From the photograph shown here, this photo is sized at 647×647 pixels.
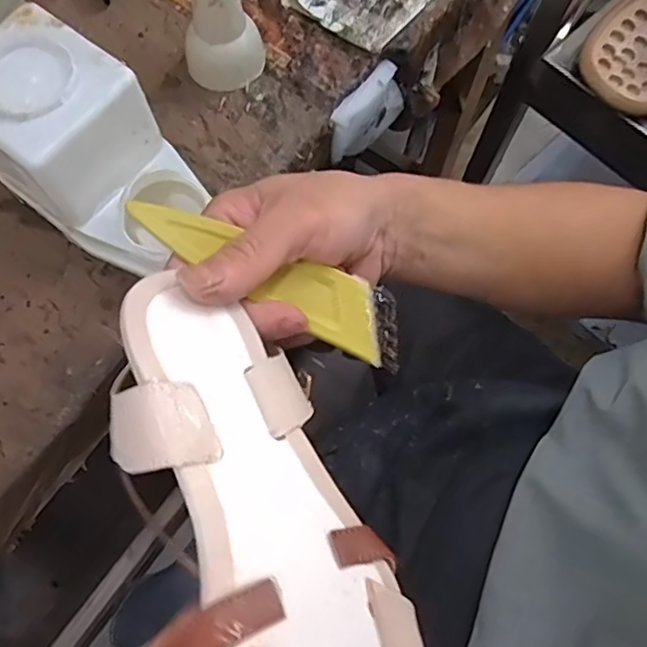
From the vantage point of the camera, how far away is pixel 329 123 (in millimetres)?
525

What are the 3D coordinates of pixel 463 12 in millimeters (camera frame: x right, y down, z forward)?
(141, -315, 604)

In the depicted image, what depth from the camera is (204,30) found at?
1.579 feet

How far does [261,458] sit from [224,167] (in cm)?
35.1

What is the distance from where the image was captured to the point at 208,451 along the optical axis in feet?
0.653

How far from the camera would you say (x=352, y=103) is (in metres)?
0.528

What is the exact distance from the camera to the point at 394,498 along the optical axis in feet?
1.653

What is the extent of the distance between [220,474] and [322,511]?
39 millimetres

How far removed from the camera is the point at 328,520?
203mm

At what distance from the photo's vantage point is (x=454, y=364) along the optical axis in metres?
0.638

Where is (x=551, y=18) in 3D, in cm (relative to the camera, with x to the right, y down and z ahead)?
(19.2, -25.7, 50.5)

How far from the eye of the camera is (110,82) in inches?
15.30

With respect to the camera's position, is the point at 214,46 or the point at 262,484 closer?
the point at 262,484

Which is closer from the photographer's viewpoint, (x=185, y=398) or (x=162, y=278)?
(x=185, y=398)

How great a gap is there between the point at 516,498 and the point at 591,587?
0.094m

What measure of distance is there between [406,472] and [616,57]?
37.9 cm

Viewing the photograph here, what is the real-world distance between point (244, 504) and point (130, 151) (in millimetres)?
325

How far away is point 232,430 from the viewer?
209mm

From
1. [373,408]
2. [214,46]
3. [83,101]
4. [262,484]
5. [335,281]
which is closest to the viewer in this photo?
[262,484]

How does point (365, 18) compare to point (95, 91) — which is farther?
point (365, 18)

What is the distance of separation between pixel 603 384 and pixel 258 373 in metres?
0.233

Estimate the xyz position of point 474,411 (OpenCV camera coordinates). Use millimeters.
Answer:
(135, 80, 532)

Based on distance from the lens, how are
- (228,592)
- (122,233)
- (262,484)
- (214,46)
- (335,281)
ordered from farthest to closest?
(214,46) > (122,233) > (335,281) > (262,484) > (228,592)
